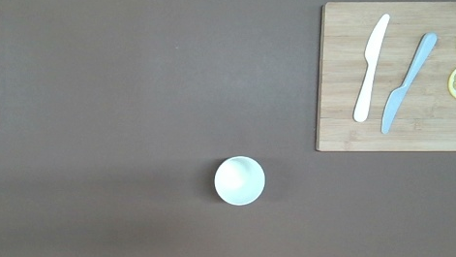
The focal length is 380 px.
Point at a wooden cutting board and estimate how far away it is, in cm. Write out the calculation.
Pixel: (341, 93)
Edges: (410, 2), (410, 150)
Size in the image = 150 − 2 = 148 px
Actual size ≈ 24.0 cm
Distance from the camera = focal length × actual size / size in the image = 380 × 24.0 / 148 = 61.6 cm
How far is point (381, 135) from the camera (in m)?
0.631
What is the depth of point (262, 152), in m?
0.651
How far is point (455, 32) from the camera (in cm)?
60.7
